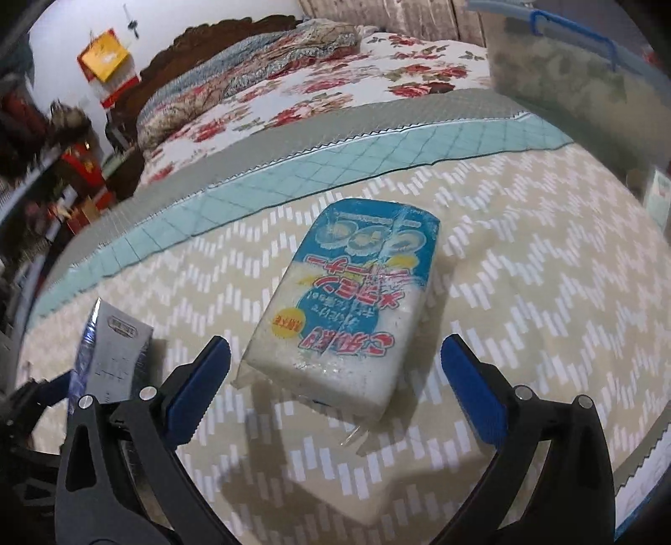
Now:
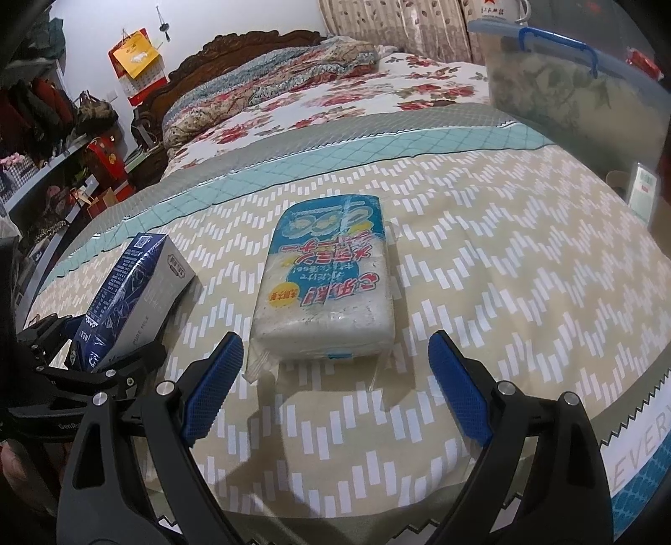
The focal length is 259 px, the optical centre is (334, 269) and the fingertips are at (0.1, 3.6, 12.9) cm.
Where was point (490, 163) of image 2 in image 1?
[519, 172]
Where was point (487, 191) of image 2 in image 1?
[528, 218]
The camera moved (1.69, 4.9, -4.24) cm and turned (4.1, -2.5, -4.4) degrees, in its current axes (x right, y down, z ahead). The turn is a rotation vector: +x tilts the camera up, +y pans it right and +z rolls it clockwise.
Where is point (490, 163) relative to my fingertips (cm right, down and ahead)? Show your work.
Match in image 1: (519, 172)
Lens distortion: too large to triangulate
Depth ≈ 21.7 cm
Right of the camera ≈ 16.1 cm
Down from the camera ≈ -11.0 cm
Offset = (right, down, depth) - fingertips = (16.1, -11.0, 21.7) - (0.1, 3.6, 12.9) = (16.0, -14.6, 8.8) cm
Would the fingertips close on that exact spot? no
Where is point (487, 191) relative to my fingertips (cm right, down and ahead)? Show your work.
Match in image 1: (528, 218)
Lens distortion: too large to triangulate
Depth ≈ 18.3 cm
Right of the camera ≈ 12.8 cm
Down from the camera ≈ -6.5 cm
Offset = (right, down, depth) - fingertips = (12.8, -6.5, 18.3) - (0.1, 3.6, 12.9) = (12.7, -10.1, 5.4) cm
Would the fingertips close on that exact spot? no
